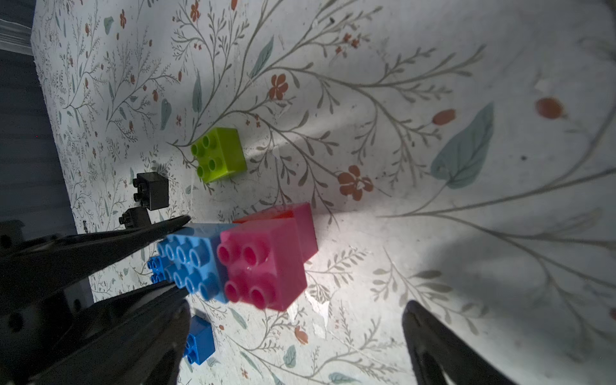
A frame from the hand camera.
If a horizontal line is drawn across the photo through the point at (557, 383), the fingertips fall above it.
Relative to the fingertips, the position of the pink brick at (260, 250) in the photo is higher.
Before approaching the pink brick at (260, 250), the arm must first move 1.7 centimetres to the left and 2.6 centimetres up.
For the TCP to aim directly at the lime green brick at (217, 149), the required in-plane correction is 6.0 centimetres to the left and 4.2 centimetres up.
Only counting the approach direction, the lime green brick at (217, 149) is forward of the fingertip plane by 8.7 centimetres.
